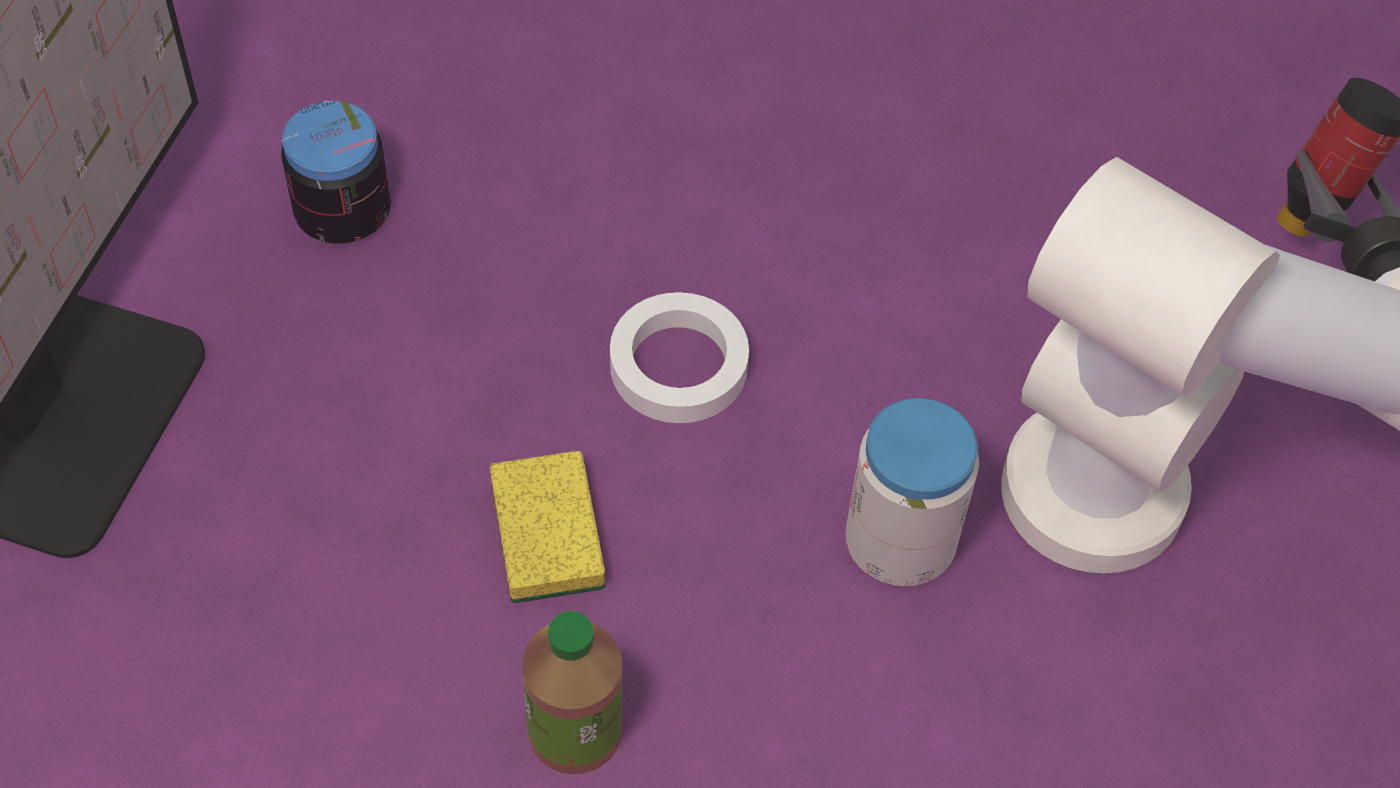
Looking through the camera, the bottle at 573,694 is about 1.37 m away.
Relative to the camera, pixel 1294,490 sits at a depth of 1.62 m.
The range from the camera to the jar at 911,491 is 1.45 m.
The estimated depth of the sponge at 547,527 from the camera is 1.55 m.
